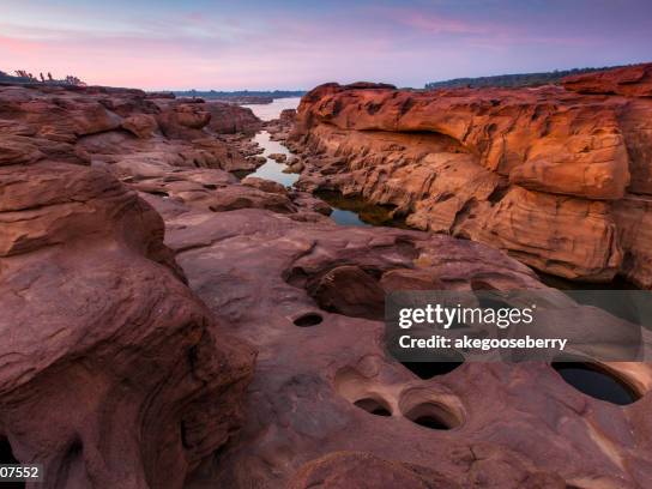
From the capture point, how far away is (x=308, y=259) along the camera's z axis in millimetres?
9798

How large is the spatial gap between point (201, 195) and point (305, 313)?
9436mm

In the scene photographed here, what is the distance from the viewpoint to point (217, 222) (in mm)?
11770

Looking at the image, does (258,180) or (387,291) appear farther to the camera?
(258,180)

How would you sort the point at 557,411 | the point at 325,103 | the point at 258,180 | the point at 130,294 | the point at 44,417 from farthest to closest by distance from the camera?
the point at 325,103, the point at 258,180, the point at 557,411, the point at 130,294, the point at 44,417

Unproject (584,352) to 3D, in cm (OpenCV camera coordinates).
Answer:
(491, 206, 727)

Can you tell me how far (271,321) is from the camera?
23.9 ft

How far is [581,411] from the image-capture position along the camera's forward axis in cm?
558

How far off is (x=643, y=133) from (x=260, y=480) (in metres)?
16.9

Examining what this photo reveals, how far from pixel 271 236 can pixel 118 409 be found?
775cm

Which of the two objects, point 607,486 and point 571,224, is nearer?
point 607,486

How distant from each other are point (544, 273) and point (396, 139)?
49.1 feet

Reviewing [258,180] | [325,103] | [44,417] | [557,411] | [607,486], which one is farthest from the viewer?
[325,103]

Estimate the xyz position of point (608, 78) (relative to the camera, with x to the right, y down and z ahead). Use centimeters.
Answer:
(1211, -714, 1641)

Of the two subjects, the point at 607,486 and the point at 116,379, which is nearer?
the point at 116,379

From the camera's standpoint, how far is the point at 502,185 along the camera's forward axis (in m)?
18.1

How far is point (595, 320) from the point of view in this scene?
7699 millimetres

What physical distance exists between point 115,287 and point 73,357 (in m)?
0.77

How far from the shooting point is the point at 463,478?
13.7 ft

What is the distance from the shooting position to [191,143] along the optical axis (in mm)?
31046

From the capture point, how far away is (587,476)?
458cm

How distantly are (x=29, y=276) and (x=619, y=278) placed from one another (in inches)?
682

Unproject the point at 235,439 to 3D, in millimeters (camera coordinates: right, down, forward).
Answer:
(-1171, 2510, 4834)
